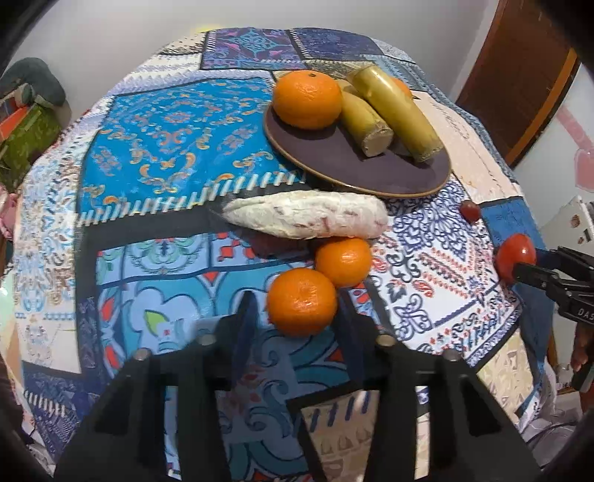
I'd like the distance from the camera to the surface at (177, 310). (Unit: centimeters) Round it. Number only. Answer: 12
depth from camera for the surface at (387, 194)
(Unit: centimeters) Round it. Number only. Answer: 15
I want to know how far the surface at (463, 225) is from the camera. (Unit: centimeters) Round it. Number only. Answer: 18
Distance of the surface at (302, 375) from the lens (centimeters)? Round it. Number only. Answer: 11
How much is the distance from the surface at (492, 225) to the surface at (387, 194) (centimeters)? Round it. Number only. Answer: 16
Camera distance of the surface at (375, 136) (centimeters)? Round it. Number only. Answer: 17
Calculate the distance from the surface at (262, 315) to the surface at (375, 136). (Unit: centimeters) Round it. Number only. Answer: 17
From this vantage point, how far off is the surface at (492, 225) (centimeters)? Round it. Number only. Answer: 19
